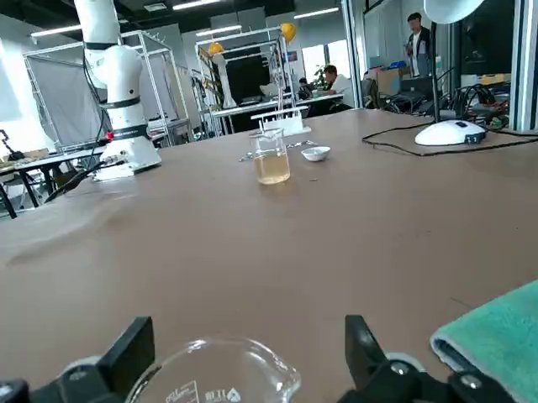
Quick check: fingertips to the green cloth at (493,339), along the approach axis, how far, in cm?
3.4 cm.
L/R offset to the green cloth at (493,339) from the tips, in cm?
14.2 cm right.
